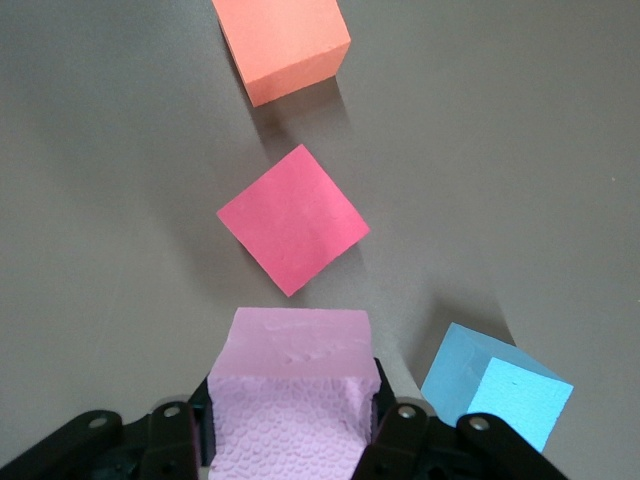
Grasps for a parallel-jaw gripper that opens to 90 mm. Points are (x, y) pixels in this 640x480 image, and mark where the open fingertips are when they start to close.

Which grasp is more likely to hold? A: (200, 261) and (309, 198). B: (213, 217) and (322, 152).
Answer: B

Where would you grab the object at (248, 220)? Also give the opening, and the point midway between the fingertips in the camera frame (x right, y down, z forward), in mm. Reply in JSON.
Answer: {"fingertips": [[242, 260], [346, 175]], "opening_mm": 82, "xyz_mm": [-18, -16, 239]}

